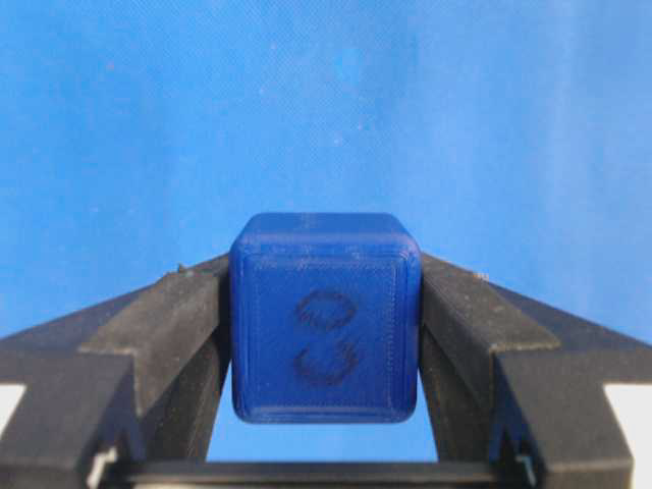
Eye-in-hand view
Pick the farther one: the spot at (329, 348) or the spot at (311, 447).
=> the spot at (311, 447)
Camera-to-block seen at (324, 319) range?
=> 12.6 centimetres
does the spot at (238, 333) sit further than 20 centimetres away from the lens
=> no
From the camera's point of view, is the spot at (591, 146) more than 42 centimetres away?
=> no
Compute the depth of the spot at (562, 199) in camera coordinates.
=> 26.2 centimetres
Depth of the spot at (195, 31) from the viewer?
=> 23.8 centimetres
Depth of the spot at (90, 347) from the viewer?
=> 9.5 centimetres
